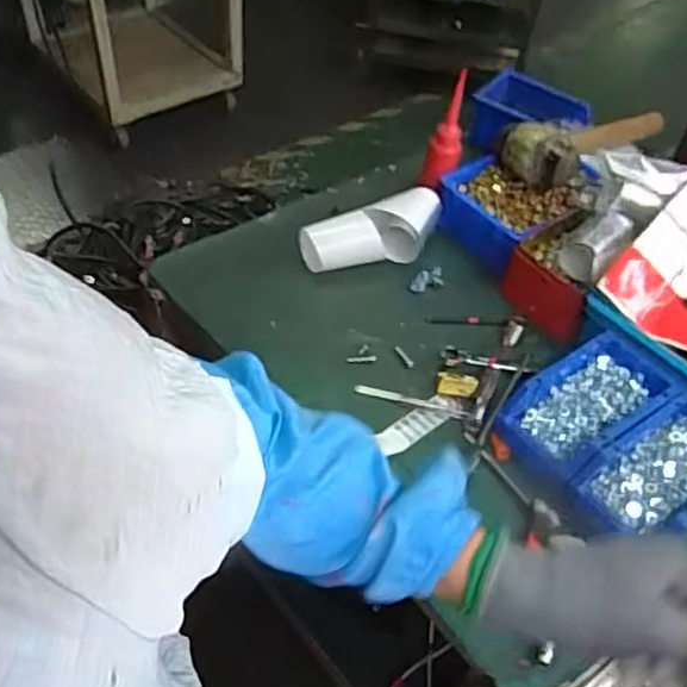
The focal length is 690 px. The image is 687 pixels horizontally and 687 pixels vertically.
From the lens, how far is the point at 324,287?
930 mm

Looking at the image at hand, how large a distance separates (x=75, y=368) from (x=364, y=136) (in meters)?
2.813

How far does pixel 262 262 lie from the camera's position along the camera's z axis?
37.13 inches

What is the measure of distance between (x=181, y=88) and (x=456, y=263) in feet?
6.749

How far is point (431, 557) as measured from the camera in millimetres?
364

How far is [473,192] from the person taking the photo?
3.319 feet

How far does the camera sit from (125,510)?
0.637ft

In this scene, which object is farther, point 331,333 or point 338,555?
point 331,333

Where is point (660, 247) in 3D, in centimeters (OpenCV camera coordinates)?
(37.2, -10.3, 89.8)

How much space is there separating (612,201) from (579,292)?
154mm

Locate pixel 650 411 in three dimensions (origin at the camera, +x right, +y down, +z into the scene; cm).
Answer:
(31.6, 7.8, 74.7)

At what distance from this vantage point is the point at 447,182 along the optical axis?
39.93 inches

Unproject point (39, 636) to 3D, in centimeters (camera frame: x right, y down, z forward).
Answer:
(-7.7, 7.4, 15.8)

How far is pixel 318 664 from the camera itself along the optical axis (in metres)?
1.019

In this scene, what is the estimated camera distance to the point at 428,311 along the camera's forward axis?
91.6 centimetres

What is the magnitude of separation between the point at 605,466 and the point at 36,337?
2.120ft

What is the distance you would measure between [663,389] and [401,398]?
0.273 meters

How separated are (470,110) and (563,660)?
0.838m

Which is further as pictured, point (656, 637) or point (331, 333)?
point (331, 333)

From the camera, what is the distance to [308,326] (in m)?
0.870
